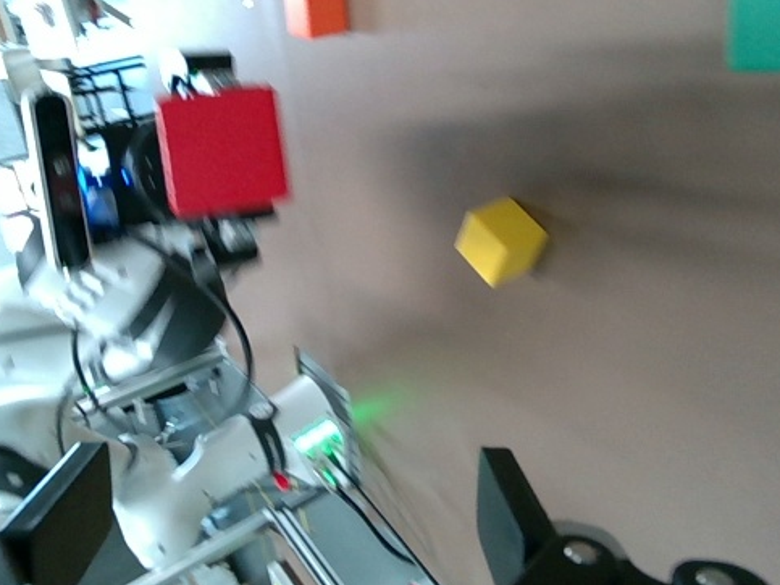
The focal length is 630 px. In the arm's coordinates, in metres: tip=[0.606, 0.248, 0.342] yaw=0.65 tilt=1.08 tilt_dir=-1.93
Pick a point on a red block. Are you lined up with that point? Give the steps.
Red block: at (222, 149)
Going straight down, the gripper lands: right of the image
Gap right in the image ≈ -0.095 m
Gap up in the image ≈ 0.044 m
Image right, in the arm's axes = (cos(yaw), sin(yaw)) = (cos(0.65), sin(0.65)) = (0.796, 0.605)
Image up, in the arm's axes = (-sin(yaw), cos(yaw)) = (-0.605, 0.796)
Move = gap right × image right + gap up × image up = -0.095 × (0.796, 0.605) + 0.044 × (-0.605, 0.796) = (-0.102, -0.022) m
Target = tip + move = (0.606, 0.248) + (-0.102, -0.022) = (0.504, 0.226) m
Distance to move = √((-0.102)² + (-0.022)²) = 0.104 m
Lined up (within 0.02 m)? 0.104 ≥ 0.02, so no
